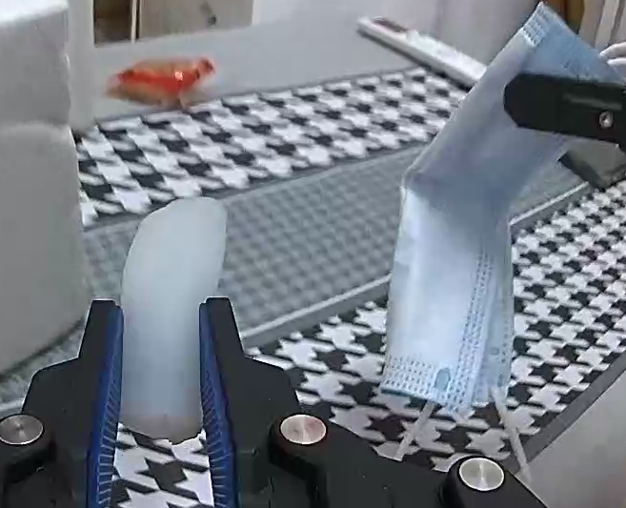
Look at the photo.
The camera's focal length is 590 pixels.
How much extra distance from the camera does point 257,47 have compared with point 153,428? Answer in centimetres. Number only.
47.5
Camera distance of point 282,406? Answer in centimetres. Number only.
9.4
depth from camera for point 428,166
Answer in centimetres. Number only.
22.5
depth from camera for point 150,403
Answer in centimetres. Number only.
11.7
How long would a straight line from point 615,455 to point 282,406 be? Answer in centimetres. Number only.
25.4
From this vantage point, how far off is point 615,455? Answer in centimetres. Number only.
26.7
